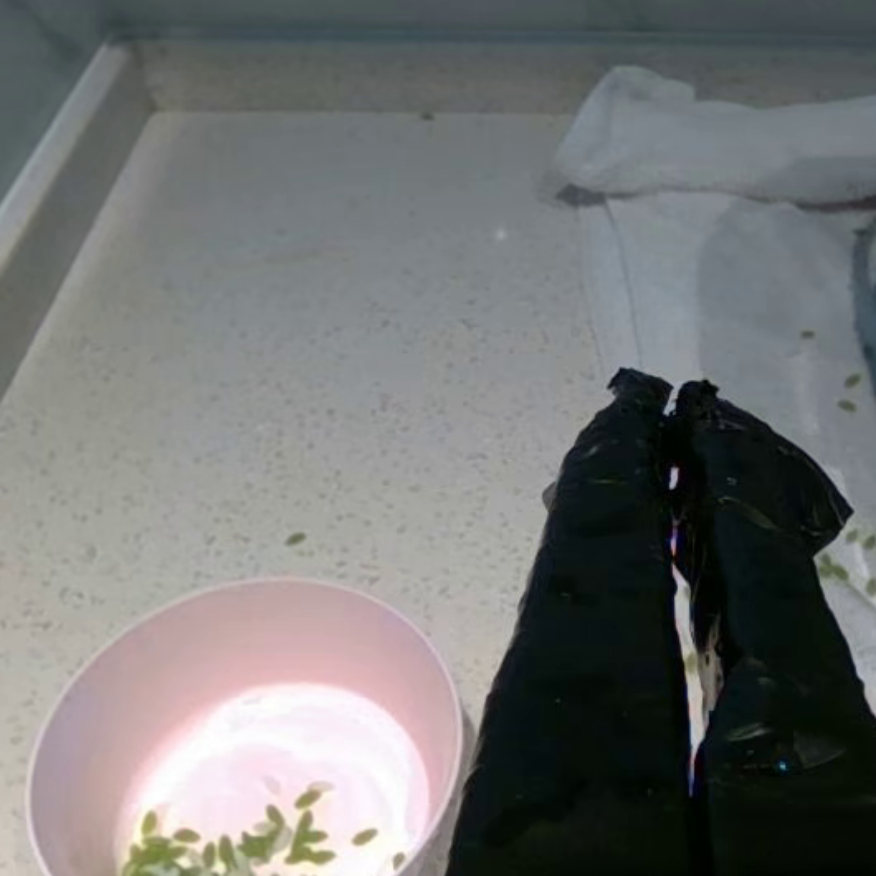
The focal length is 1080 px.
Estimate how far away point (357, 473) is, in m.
0.432
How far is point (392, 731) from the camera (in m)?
0.348
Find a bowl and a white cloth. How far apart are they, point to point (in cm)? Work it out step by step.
Bowl: pixel (265, 699), depth ≈ 35.1 cm
White cloth: pixel (721, 270), depth ≈ 52.0 cm
Difference in the image plane ≈ 25.0 cm
Depth difference = 52.0 - 35.1 = 16.9 cm
Straight-line distance = √(difference in the image plane² + depth difference²) = √(25.0² + 16.9²) = 30.2 cm
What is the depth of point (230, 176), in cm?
58.2
